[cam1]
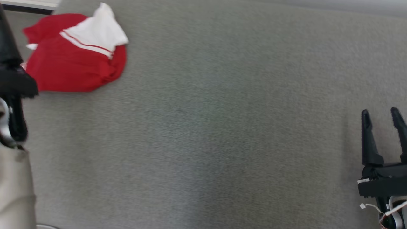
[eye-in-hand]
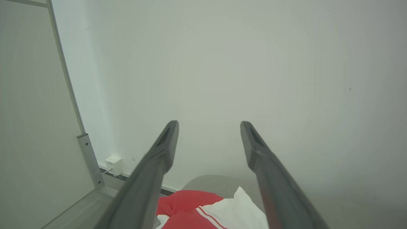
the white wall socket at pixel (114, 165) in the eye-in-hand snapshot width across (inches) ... 3.5
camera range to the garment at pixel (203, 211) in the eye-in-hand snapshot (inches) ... 12.3
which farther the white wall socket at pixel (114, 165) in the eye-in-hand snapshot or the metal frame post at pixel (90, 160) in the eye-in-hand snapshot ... white wall socket
